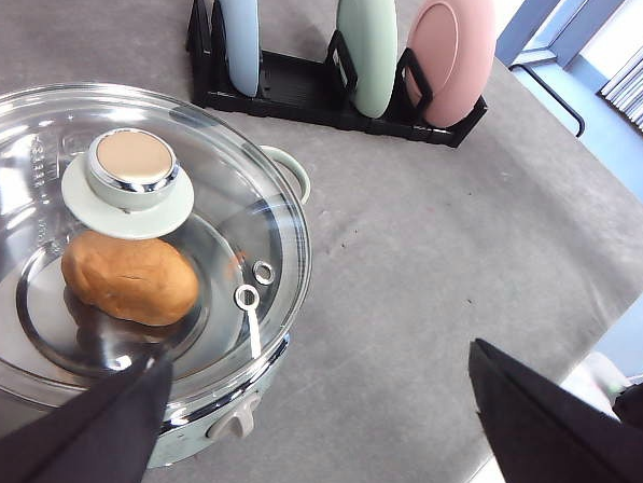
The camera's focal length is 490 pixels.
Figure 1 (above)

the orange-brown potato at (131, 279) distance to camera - 0.334 m.
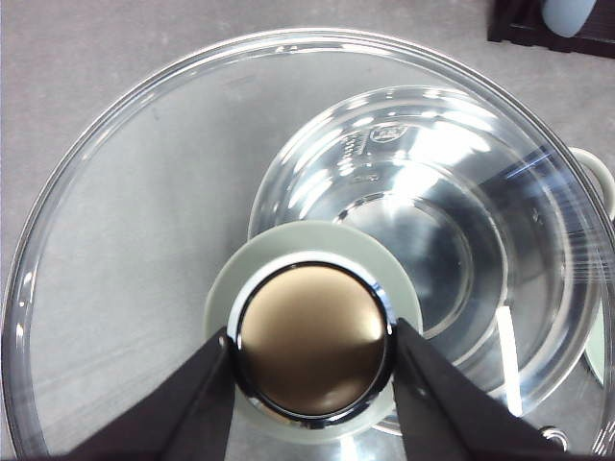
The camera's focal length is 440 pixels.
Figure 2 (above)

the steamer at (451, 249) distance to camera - 0.396 m.
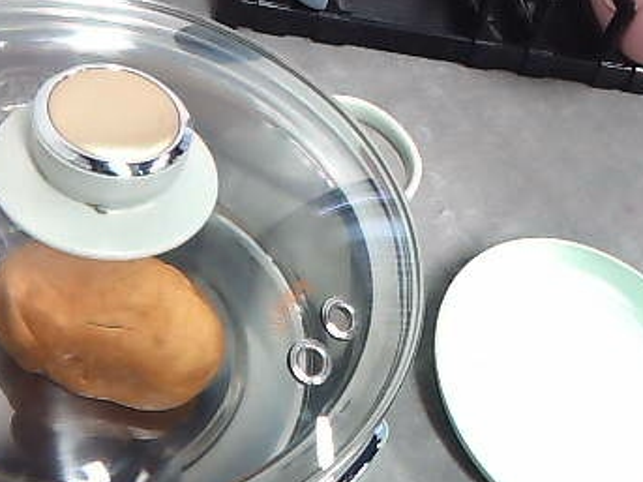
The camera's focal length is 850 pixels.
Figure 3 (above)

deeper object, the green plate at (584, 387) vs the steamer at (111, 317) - The green plate.
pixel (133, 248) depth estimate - 0.287 m.
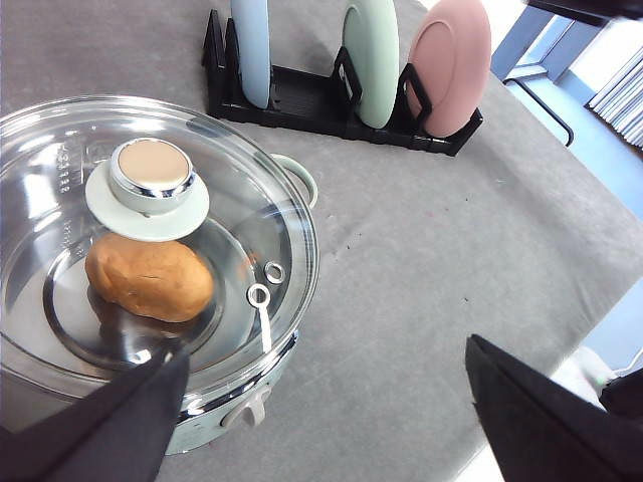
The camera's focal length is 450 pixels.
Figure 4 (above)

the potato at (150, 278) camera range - 0.331 m.
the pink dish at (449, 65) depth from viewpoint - 0.620 m.
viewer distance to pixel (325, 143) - 0.659 m.
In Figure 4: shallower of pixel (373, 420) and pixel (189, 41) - Pixel (373, 420).
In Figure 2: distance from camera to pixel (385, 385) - 0.113 m.
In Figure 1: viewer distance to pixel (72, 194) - 0.272 m.
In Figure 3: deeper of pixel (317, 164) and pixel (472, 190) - Pixel (472, 190).
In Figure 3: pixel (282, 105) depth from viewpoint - 0.401 m.
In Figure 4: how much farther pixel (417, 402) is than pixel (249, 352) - 0.174 m.
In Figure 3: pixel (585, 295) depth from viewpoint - 0.561 m.
